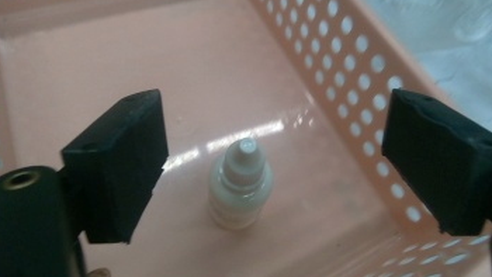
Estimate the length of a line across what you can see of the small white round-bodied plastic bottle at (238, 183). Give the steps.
True size ≈ 2.8 cm
Opposite edges: (211, 183), (272, 183)
Apparent size = 272 - 211 = 61 px
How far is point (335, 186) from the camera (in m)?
0.20
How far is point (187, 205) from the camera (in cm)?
18.2
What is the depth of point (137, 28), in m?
0.24
